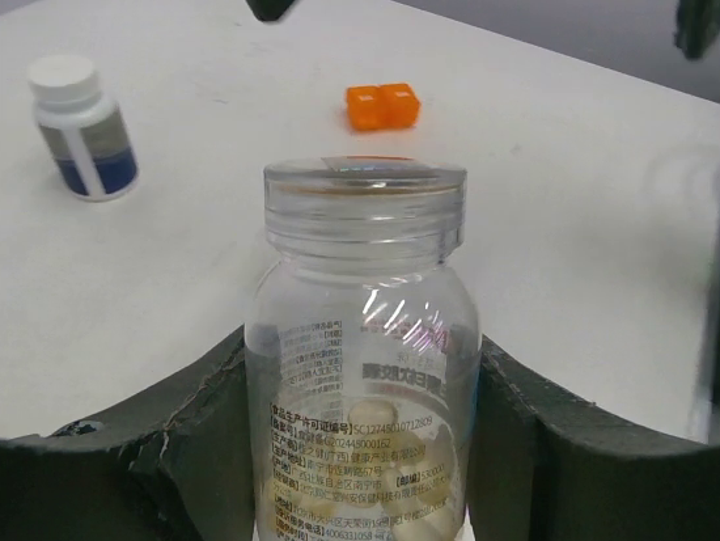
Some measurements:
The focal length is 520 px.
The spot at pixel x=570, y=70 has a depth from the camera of 540 mm.
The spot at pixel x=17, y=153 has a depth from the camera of 393 mm.
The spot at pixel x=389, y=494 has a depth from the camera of 98 mm.
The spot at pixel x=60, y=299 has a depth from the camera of 309 mm.
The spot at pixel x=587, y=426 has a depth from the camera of 75 mm.
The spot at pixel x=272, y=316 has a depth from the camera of 101 mm.
